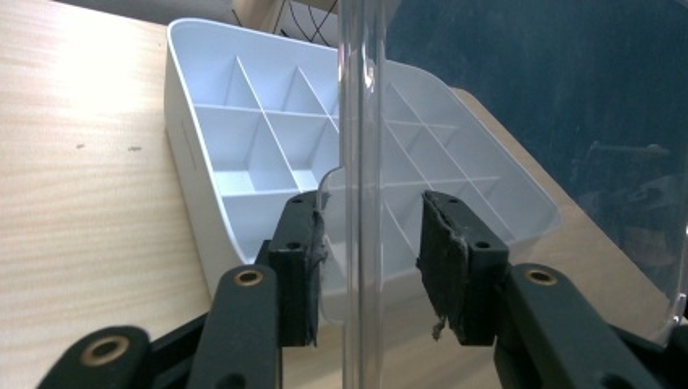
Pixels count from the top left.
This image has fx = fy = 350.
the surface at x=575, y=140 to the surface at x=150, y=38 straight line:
15.7 inches
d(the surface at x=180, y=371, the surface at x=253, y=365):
0.8 inches
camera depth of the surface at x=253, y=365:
1.9 inches
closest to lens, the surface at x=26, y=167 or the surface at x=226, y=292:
the surface at x=226, y=292
